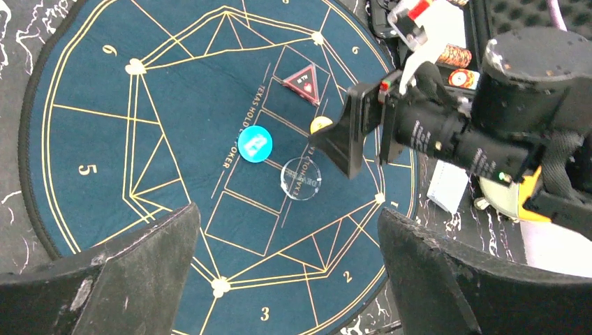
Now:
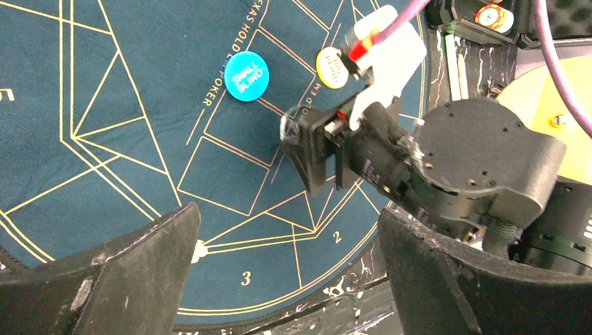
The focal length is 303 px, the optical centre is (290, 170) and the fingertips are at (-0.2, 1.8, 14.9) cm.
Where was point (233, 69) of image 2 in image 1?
[244, 139]
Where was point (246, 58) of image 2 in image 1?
[253, 130]
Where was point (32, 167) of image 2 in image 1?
[103, 218]
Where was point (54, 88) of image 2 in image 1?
[121, 162]
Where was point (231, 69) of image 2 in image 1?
[242, 139]
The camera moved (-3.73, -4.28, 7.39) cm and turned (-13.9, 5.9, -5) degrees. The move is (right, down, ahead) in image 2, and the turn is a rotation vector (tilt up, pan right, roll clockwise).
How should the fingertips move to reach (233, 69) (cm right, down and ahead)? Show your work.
Match in image 1: (244, 139)
Lens distortion: small
Corrected for the turn = (244, 139) rotated by (13.9, -5.9, 5) degrees = (214, 54)
Shift in x = 214 − 233 = -19 px
Pixels from centre = 214 − 290 = -76 px
Depth = (focal length × move right − pixels from centre × move ahead) / shift = (303 × (-3.73) − (-76) × 7.39) / (-19) = (-1130.19 − (-561.64)) / (-19) = -568.55 / (-19) = 29.9 cm
Right of the camera = (x − centre x) × depth / focal length = (233 − 290) × 29.9 / 303 = -5.6 cm
Down from the camera = (y − centre y) × depth / focal length = (69 − 170) × 29.9 / 303 = -10.0 cm
Offset = (right, down, depth) − fingertips = (-5.6, -10.0, 29.9) − (-0.2, 1.8, 14.9) = (-5.4, -11.8, 15.0) cm
Between the fingers? no
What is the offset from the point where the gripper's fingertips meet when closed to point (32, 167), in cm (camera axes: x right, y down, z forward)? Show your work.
Match in image 1: (103, 218)
Lens distortion: small
Corrected for the turn = (103, 218) rotated by (13.9, -5.9, 5) degrees = (57, 126)
Shift in y = 126 − 167 = -41 px
Pixels from centre = 126 − 170 = -44 px
Depth = (focal length × move down − pixels from centre × move ahead) / shift = (303 × (-4.28) − (-44) × 7.39) / (-41) = (-1296.84 − (-325.16)) / (-41) = -971.68 / (-41) = 23.7 cm
Right of the camera ≈ -20.5 cm
Down from the camera ≈ -0.2 cm
Offset = (right, down, depth) − fingertips = (-20.5, -0.2, 23.7) − (-0.2, 1.8, 14.9) = (-20.3, -2.0, 8.8) cm
Between the fingers? no
